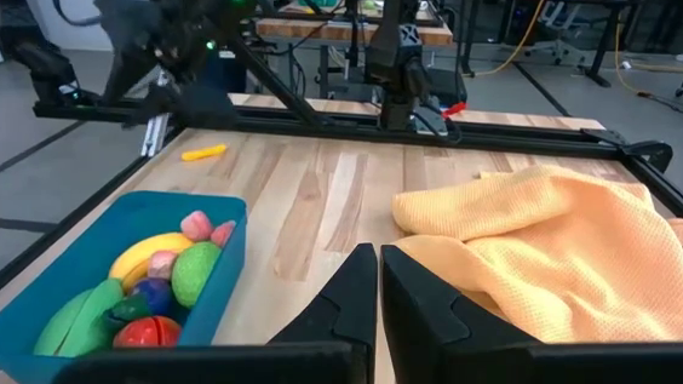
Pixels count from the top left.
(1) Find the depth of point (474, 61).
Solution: About 4.25 m
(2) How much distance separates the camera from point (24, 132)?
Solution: About 2.66 m
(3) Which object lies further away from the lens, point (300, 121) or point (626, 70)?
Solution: Point (626, 70)
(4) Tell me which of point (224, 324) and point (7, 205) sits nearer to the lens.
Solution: Point (224, 324)
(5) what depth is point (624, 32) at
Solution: About 4.23 m
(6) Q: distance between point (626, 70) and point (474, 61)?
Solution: About 1.59 m
